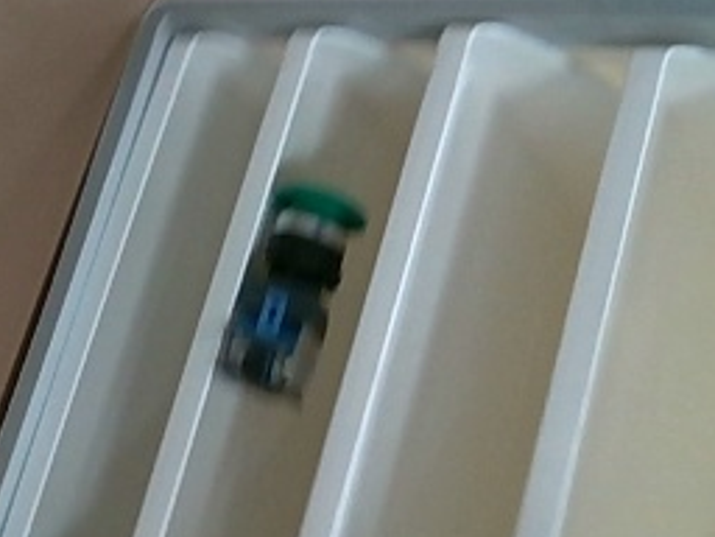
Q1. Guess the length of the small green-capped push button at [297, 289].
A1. 8.0 centimetres

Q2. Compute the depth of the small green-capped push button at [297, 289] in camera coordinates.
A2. 40.4 centimetres

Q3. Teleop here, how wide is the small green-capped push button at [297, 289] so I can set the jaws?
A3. 3.4 centimetres

